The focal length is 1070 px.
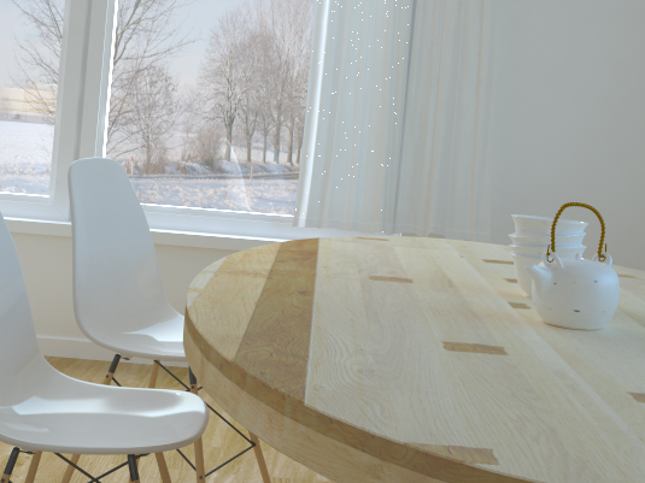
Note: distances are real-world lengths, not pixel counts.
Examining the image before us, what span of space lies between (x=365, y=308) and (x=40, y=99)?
2.93 metres

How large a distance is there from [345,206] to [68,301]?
1203 mm

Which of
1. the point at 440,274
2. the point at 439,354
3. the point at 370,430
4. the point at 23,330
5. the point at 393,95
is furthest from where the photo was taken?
the point at 393,95

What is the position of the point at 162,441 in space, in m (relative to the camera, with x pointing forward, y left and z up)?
(1.89, 0.28, -0.34)

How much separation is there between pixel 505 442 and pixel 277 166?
337cm

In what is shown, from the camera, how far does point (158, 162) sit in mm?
4443

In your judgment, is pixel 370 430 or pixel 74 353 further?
pixel 74 353

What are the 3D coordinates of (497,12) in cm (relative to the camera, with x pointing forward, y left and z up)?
(421, -70, 92)

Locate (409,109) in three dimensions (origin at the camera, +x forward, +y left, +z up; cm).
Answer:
(423, -35, 53)

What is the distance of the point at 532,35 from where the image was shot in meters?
4.28

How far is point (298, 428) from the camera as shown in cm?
123

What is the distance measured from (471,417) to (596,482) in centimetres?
21

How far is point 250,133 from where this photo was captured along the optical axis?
4428mm

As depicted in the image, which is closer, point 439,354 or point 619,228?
point 439,354

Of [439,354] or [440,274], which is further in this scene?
[440,274]

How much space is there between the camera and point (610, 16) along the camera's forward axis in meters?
4.27

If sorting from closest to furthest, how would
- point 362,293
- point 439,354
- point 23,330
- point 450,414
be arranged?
point 450,414
point 439,354
point 362,293
point 23,330

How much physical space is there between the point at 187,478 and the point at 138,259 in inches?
26.6

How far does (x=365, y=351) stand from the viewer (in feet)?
4.99

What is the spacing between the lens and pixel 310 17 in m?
4.37

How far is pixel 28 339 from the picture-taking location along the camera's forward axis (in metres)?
2.18

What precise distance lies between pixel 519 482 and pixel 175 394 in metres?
1.25

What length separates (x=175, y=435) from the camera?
1939 mm
